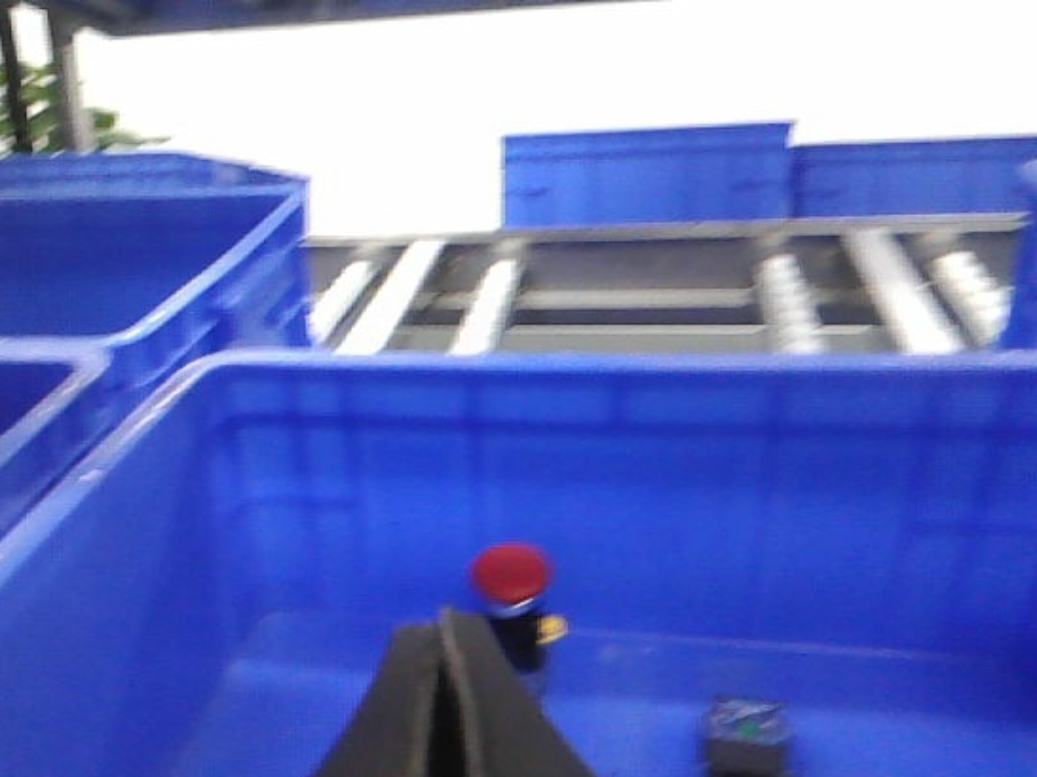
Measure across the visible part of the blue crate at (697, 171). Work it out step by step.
True size ≈ 35.7 cm
Edges: (506, 181), (789, 170)
Apparent size = √((789 − 506)² + (181 − 170)²) = 283 px
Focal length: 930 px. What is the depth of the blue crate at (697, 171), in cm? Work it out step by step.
Distance from the camera = focal length × true size ÷ apparent size = 930 × 35.7 ÷ 283 = 117.3 cm
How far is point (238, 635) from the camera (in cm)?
49.6
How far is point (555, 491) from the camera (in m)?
0.449
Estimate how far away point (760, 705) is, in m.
0.405
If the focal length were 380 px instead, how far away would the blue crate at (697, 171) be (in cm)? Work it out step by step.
Distance from the camera = focal length × true size ÷ apparent size = 380 × 35.7 ÷ 283 = 47.9 cm
